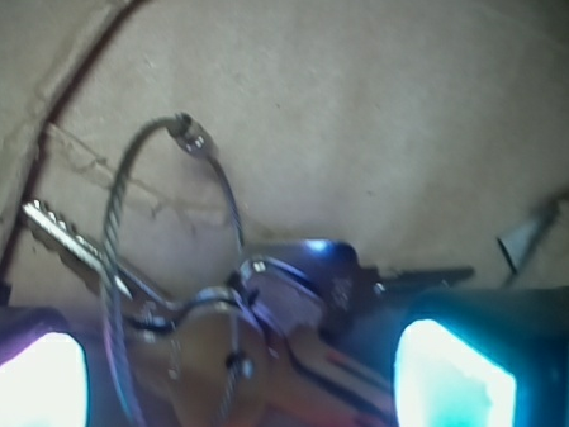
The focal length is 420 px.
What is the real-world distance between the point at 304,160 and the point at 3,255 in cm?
6.3

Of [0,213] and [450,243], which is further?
[450,243]

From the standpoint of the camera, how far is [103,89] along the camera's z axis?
7.7cm

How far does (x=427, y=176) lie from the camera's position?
3.54 inches

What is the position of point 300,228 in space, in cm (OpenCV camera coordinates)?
(0.3, 0.3, 8.7)

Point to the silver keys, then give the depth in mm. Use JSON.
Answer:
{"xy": [303, 295], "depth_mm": 85}

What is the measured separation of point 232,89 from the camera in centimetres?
8.2

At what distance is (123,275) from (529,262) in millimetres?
83

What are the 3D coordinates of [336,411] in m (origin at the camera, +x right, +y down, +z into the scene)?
(0.011, 0.041, 0.089)

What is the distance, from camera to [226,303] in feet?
0.265

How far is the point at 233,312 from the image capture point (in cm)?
8.1

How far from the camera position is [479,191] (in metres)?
0.092

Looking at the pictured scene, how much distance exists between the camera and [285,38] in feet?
0.272

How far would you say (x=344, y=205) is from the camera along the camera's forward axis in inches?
3.45

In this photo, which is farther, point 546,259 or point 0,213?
point 546,259

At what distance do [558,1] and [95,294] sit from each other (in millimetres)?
113
